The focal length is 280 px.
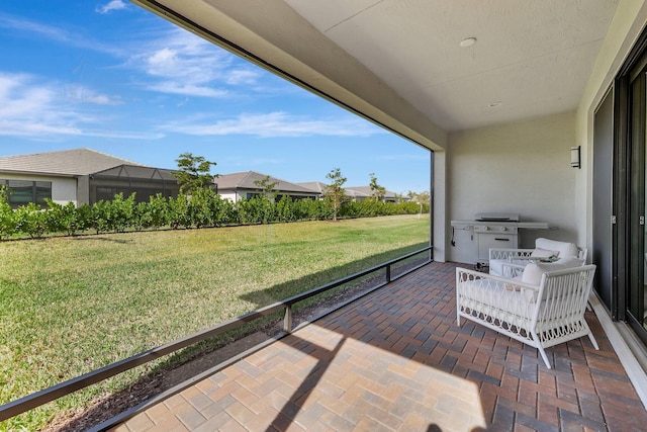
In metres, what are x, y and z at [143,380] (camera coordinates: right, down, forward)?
(-1.37, 1.25, 2.15)

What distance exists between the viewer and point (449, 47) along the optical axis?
9.48ft

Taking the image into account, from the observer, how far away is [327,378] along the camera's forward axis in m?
2.09

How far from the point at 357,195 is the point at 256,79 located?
312cm

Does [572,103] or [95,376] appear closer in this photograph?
[95,376]

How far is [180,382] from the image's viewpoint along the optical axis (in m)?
2.07

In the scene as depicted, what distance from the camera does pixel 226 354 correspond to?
2.52 m

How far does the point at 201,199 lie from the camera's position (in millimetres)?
2631

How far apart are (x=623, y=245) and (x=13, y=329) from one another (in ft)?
15.6

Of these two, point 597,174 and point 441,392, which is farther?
point 597,174

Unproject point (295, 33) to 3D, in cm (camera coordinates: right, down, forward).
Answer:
(-23, -152, 237)

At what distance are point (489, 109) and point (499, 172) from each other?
146 centimetres

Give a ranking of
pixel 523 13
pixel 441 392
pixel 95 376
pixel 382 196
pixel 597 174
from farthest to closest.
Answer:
1. pixel 382 196
2. pixel 597 174
3. pixel 523 13
4. pixel 441 392
5. pixel 95 376

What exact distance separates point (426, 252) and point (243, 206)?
189 inches

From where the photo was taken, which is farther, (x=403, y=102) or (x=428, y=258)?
(x=428, y=258)

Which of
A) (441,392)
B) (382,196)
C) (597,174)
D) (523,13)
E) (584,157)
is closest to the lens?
(441,392)

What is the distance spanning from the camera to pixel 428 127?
5.23 metres

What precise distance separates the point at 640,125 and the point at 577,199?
2.76 m

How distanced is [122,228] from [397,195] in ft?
18.5

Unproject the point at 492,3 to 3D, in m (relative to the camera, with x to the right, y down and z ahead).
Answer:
(1.36, -1.70, 2.27)

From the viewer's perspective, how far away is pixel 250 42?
2.17 m

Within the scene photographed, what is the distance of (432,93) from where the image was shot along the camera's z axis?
409 centimetres

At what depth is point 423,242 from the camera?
23.3 feet
